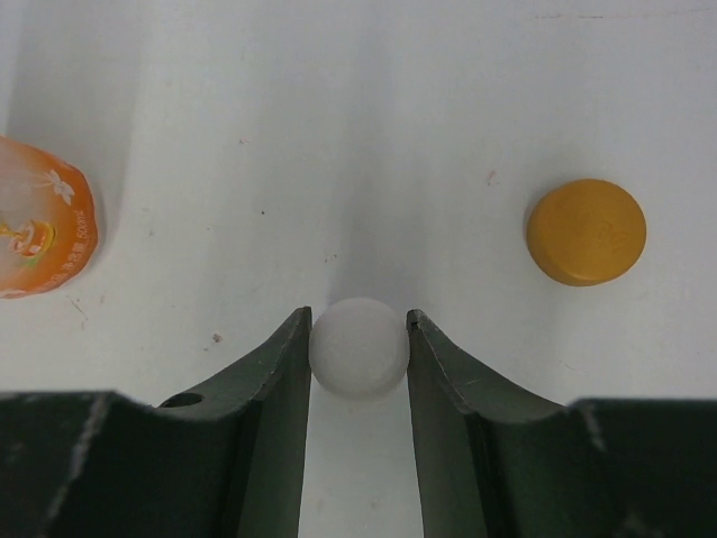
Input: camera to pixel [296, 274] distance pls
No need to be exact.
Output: 7 inches, roughly.
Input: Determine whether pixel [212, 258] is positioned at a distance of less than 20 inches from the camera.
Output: Yep
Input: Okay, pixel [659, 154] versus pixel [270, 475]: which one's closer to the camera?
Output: Pixel [270, 475] is closer.
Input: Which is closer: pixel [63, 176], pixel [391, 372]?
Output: Pixel [391, 372] is nearer the lens.
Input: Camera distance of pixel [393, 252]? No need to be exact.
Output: 7 inches from the camera.
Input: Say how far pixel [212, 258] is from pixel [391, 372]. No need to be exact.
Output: Looks like 4 inches.
